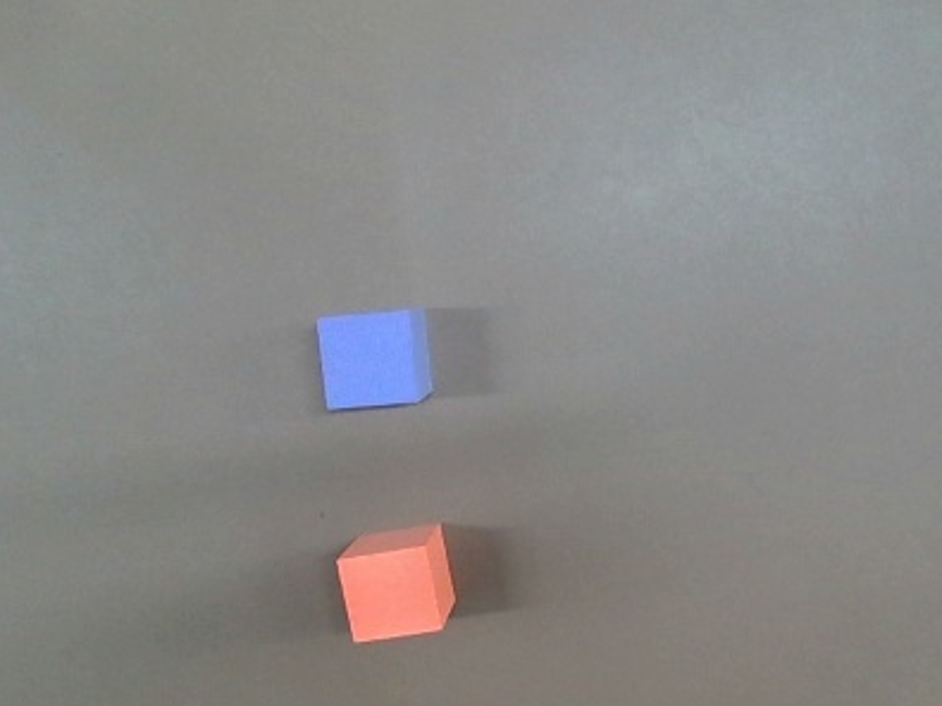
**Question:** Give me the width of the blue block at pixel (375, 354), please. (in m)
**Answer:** 0.067 m

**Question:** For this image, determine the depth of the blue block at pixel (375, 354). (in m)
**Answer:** 0.596 m

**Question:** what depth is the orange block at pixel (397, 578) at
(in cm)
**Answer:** 62.0 cm

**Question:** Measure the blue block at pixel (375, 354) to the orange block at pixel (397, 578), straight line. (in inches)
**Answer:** 5.9 in

